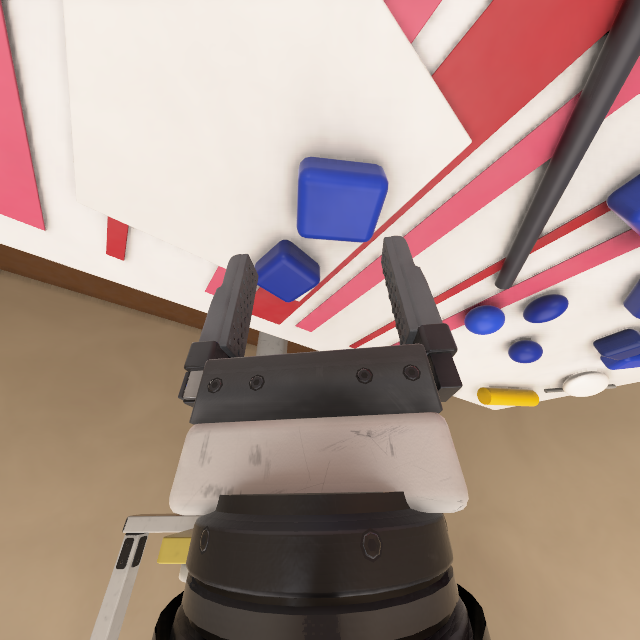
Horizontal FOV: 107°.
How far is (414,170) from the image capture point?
0.163 metres

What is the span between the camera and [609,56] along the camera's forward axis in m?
0.116

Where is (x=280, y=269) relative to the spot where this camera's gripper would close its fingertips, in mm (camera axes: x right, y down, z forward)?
(-32, -10, 77)

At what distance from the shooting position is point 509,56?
0.398 feet

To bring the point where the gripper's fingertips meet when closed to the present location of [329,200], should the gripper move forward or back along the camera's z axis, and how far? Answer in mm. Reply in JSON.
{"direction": "forward", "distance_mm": 28}

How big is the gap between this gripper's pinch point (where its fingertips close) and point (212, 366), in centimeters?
7.7

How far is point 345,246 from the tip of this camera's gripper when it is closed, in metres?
0.097

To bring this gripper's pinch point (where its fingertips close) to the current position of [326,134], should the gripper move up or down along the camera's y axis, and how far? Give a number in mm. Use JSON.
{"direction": "up", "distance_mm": 81}

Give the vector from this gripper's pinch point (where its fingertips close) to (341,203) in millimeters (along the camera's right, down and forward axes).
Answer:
(16, -44, 30)

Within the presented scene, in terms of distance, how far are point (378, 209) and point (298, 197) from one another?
55 millimetres

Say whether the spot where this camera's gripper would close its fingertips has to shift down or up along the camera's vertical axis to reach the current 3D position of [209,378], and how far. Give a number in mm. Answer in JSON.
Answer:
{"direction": "down", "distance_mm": 51}

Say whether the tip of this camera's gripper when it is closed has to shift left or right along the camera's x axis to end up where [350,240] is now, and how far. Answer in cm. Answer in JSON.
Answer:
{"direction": "right", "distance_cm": 2.5}

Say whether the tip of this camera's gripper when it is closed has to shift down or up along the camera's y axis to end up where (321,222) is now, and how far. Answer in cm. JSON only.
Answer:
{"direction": "up", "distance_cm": 3.6}

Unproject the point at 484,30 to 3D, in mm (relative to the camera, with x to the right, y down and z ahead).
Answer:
(80, -141, 114)

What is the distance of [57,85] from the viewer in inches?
5.08

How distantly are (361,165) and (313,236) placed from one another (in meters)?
0.055

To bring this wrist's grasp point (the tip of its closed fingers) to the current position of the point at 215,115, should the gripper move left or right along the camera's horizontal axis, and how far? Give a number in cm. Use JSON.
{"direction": "left", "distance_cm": 5.9}

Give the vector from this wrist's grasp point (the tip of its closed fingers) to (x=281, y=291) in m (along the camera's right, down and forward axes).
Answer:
(-0.035, 0.006, 0.100)

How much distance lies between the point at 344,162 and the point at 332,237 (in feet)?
0.156

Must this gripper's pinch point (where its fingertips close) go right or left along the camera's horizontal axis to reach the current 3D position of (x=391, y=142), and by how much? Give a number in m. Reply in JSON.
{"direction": "right", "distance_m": 0.047}
